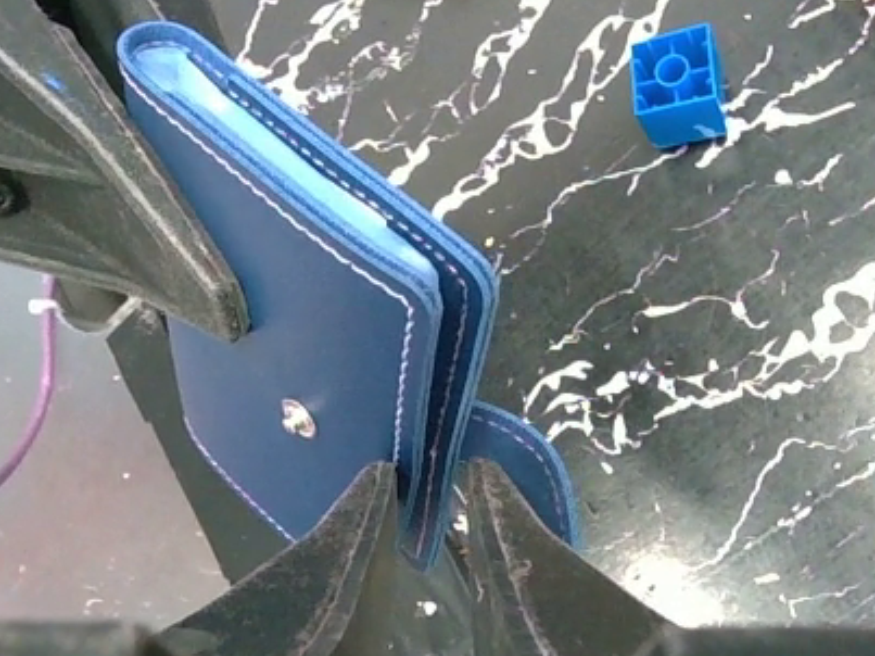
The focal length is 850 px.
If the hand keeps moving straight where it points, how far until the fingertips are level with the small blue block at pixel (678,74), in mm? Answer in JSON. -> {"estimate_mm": 234}
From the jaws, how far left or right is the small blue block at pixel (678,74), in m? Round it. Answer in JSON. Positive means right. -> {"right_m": 0.10}
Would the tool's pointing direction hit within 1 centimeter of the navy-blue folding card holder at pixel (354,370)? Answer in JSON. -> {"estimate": false}
